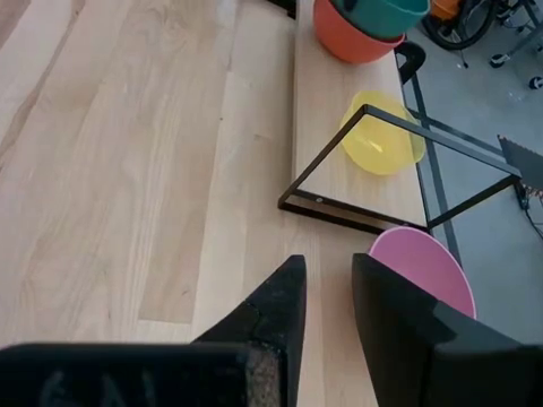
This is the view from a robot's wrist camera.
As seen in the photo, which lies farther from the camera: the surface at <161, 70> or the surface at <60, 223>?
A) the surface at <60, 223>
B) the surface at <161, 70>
B
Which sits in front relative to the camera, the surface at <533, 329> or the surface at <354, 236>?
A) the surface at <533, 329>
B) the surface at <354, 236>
B
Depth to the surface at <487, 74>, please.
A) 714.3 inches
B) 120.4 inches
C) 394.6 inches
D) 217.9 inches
B
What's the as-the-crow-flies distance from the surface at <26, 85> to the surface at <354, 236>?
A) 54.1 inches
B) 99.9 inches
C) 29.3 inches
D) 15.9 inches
D
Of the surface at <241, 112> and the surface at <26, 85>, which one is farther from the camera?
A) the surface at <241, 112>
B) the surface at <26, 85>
A
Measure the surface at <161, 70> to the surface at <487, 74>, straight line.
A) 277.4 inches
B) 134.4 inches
B
